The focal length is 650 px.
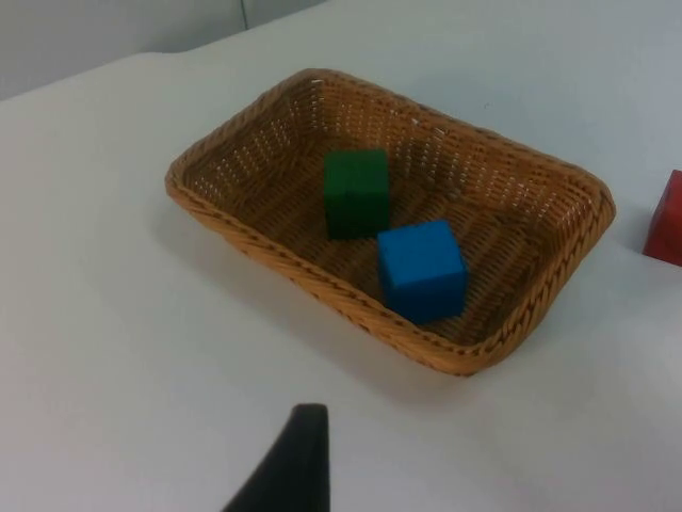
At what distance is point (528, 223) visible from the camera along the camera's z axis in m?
0.509

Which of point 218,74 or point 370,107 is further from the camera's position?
point 218,74

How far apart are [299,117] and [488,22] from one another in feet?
0.943

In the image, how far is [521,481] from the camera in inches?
15.77

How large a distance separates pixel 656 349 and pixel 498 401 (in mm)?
120

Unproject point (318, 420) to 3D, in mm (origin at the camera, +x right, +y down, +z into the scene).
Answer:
(-5, 30, 128)

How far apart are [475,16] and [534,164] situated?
0.329 meters

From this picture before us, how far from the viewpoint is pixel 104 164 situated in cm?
61.1

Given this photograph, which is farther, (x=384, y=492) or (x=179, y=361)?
(x=179, y=361)

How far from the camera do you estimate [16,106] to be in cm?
67.8

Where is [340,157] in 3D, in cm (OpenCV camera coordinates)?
(-0.3, -8.6, 50.6)

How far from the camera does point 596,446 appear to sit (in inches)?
16.25

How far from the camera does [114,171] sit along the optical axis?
0.605 meters

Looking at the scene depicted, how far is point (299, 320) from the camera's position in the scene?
485mm

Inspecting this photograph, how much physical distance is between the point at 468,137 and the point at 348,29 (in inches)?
11.64

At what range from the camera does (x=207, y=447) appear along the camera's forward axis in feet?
1.392

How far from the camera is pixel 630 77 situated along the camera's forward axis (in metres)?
0.657

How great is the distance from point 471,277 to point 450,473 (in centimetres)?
14.8

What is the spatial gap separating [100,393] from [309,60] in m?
0.419

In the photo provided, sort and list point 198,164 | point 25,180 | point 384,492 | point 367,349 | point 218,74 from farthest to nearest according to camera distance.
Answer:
1. point 218,74
2. point 25,180
3. point 198,164
4. point 367,349
5. point 384,492

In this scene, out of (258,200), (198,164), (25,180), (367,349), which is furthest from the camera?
(25,180)

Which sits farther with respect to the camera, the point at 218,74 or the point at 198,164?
the point at 218,74

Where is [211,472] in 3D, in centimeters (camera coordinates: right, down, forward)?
(-8.4, 12.8, 41.4)
